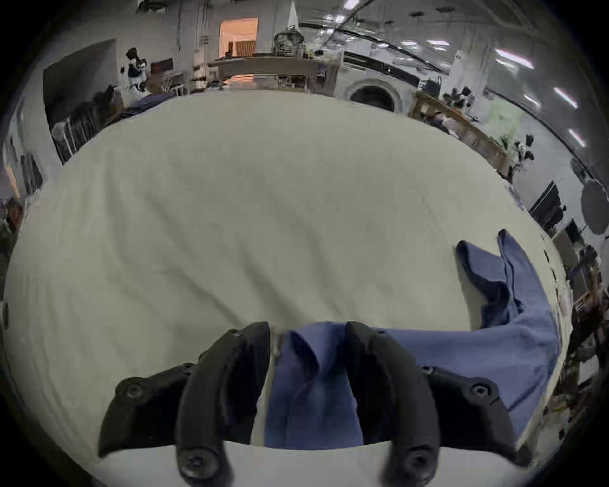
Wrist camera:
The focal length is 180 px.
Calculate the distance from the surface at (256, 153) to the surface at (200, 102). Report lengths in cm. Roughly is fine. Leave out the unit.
42
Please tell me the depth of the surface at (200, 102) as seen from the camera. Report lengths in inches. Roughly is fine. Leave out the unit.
14
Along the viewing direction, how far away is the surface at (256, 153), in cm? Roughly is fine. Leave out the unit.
20
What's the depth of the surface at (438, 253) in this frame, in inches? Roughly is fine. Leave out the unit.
6
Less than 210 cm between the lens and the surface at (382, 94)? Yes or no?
Yes.
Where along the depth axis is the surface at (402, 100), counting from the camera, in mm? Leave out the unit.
907
